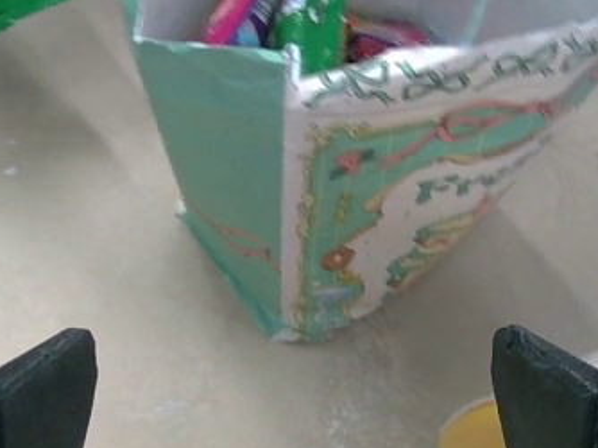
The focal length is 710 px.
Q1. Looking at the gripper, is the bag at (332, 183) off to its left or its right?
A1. Right.

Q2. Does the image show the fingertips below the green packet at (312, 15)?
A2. Yes.

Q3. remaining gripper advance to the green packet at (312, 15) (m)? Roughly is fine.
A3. Approx. 0.20 m.

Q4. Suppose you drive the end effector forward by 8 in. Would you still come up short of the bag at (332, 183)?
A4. No.

